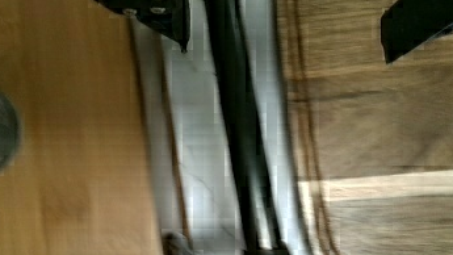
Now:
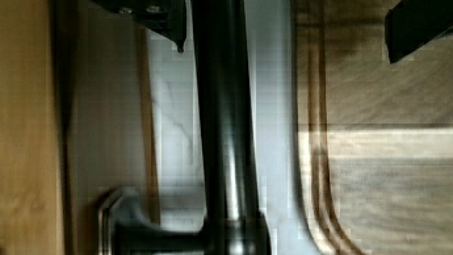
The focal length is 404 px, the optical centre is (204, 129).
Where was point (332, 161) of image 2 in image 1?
[328, 203]
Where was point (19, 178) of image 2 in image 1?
[127, 222]
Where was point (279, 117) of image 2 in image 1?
[282, 172]
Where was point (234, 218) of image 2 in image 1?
[265, 248]
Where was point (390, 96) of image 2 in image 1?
[365, 150]
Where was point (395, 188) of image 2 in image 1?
[379, 221]
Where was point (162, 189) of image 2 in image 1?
[192, 238]
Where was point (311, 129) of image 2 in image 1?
[309, 178]
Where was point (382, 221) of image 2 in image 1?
[372, 248]
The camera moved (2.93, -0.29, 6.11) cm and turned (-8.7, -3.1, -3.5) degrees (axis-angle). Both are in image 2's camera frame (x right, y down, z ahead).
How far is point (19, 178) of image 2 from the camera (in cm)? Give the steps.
Same point in image 1: (127, 222)
Lens distortion: small
Corrected for the turn = (127, 222) rotated by (8.7, 3.1, 3.5) degrees = (147, 155)
Shift in x = 147 - 19 = 128 px
Pixels from centre = 147 - 204 = -57 px
Depth = (focal length × move right - pixels from centre × move ahead) / shift = (404 × 2.93 - (-57) × 6.11) / 128 = (1183.72 - (-348.27)) / 128 = 1531.99 / 128 = 12.0 cm
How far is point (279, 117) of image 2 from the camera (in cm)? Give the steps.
Same point in image 1: (282, 172)
Lens distortion: small
Corrected for the turn = (282, 172) rotated by (8.7, 3.1, 3.5) degrees = (304, 116)
Shift in x = 304 - 279 = 25 px
Pixels from centre = 304 - 204 = 100 px
Depth = (focal length × move right - pixels from centre × move ahead) / shift = (404 × 2.93 - 100 × 6.11) / 25 = (1183.72 - 611) / 25 = 572.72 / 25 = 22.9 cm
